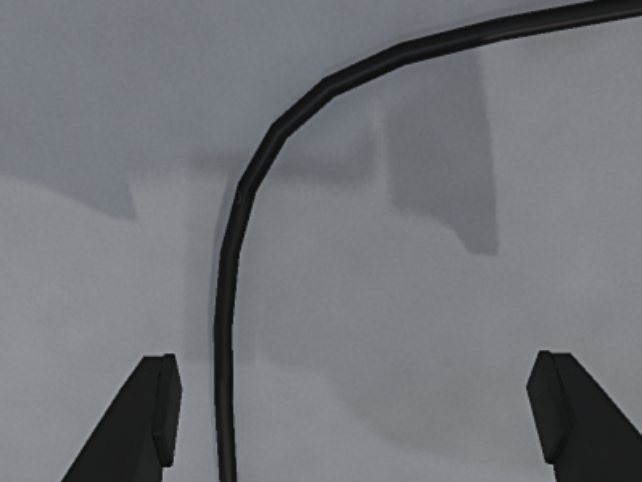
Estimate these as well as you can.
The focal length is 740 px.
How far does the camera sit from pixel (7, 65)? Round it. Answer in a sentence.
The estimated depth of pixel (7, 65) from the camera is 0.16 m.
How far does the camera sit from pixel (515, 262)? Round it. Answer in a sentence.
The estimated depth of pixel (515, 262) from the camera is 0.16 m.
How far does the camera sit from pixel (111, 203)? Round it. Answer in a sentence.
The estimated depth of pixel (111, 203) from the camera is 0.16 m.
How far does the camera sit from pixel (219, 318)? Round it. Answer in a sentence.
The estimated depth of pixel (219, 318) from the camera is 0.16 m.
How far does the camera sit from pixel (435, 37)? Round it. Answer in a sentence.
The estimated depth of pixel (435, 37) from the camera is 0.15 m.
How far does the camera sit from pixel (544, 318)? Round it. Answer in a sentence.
The estimated depth of pixel (544, 318) from the camera is 0.16 m.
